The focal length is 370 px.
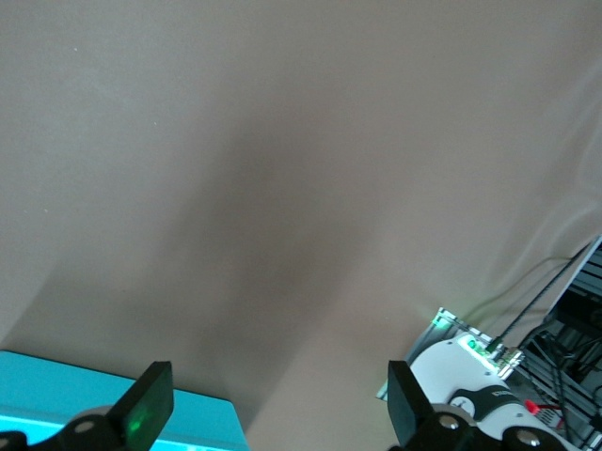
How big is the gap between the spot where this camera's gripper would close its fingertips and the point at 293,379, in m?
0.44

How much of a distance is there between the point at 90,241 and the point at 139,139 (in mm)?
128

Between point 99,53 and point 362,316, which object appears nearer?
point 99,53

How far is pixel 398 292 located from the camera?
0.58 meters

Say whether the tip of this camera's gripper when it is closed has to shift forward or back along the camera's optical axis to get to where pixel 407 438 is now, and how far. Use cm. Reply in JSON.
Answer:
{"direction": "back", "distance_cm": 4.8}

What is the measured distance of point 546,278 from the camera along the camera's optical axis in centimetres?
70.9

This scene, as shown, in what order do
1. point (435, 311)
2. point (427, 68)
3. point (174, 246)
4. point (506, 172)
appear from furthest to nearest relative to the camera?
point (435, 311)
point (506, 172)
point (427, 68)
point (174, 246)

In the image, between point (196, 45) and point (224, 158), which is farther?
point (224, 158)

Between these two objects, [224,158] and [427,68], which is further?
[427,68]

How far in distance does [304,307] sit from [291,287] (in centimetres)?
4.1

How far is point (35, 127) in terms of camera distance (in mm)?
356

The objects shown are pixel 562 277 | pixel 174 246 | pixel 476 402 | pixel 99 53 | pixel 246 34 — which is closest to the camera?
pixel 99 53

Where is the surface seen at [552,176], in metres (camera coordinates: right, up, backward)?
(0.431, 0.093, -0.627)

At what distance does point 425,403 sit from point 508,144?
0.57m

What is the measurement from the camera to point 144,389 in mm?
126

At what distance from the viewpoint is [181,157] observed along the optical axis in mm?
411

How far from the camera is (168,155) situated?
0.41 m

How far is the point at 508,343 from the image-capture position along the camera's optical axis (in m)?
0.72

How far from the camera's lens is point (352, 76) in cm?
45.1

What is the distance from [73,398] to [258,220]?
284 mm

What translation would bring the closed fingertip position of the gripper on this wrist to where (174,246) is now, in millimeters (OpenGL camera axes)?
(-146, 42, -274)

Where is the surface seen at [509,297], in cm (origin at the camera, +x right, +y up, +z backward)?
(38.9, -12.9, -68.6)

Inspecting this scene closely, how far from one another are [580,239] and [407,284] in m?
0.40

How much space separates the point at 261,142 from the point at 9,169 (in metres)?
0.26

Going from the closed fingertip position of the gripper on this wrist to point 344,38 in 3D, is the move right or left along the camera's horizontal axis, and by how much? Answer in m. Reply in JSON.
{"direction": "right", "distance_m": 0.059}

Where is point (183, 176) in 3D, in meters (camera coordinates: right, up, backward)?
(-0.138, 0.061, -0.418)

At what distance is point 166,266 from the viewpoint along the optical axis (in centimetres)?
44.2
